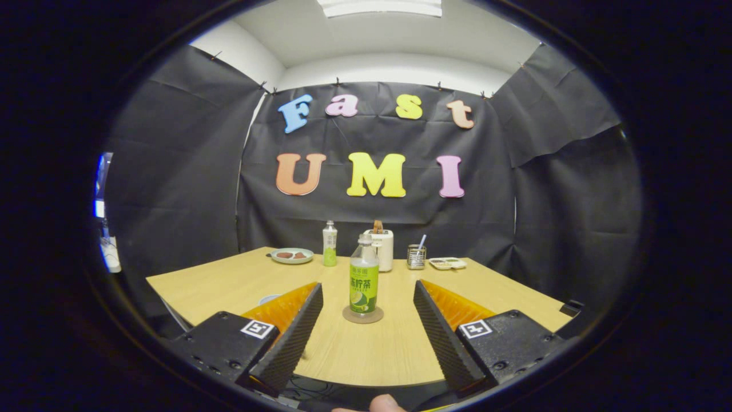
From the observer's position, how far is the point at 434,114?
1.02 m

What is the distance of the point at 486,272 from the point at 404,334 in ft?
1.68

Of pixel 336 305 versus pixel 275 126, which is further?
pixel 275 126

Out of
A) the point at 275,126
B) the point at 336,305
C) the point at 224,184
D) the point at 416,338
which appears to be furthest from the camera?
the point at 275,126

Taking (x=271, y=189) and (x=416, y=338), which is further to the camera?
(x=271, y=189)

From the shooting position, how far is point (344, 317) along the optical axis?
344mm

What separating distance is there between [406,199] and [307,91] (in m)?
1.22

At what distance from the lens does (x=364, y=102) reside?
41.62 inches

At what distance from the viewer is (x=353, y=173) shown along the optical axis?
41.40 inches

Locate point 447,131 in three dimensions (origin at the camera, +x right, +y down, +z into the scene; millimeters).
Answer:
(488, -575, 1006)

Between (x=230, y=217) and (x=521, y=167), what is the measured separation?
1.89 m

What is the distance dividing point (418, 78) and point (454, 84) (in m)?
0.30

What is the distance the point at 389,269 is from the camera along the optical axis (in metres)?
0.71

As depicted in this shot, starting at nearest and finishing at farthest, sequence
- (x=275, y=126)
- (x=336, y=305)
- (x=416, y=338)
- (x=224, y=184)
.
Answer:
(x=416, y=338)
(x=336, y=305)
(x=224, y=184)
(x=275, y=126)

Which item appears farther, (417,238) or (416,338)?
(417,238)

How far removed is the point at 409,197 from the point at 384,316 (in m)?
0.78

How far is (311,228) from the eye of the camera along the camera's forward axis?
1017 millimetres

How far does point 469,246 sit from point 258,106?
77.85 inches

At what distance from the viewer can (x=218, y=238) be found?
85.4cm

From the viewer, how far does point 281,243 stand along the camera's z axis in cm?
101.7

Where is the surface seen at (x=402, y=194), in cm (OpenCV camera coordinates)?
(17.9, -9.6, 102.9)

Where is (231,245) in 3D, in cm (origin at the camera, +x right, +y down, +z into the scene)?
(-94.2, 28.0, 95.6)

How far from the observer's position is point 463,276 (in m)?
0.60
